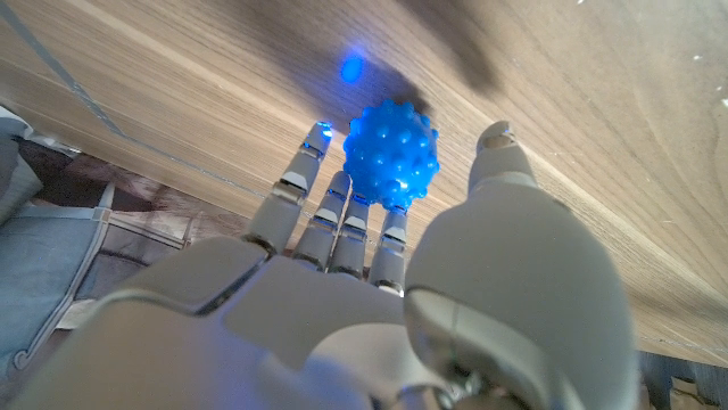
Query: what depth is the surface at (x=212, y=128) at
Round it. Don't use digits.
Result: Eleven inches.
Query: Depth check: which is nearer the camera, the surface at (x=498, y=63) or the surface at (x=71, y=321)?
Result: The surface at (x=498, y=63).
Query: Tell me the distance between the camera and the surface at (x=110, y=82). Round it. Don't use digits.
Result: Ten inches.
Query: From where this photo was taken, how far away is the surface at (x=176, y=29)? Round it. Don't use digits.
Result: Six inches.
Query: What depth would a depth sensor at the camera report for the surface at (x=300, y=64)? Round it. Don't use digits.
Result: Six inches.
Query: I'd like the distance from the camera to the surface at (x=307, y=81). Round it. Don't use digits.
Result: Seven inches.
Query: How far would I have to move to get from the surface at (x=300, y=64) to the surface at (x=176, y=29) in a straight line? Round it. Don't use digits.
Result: Three inches.
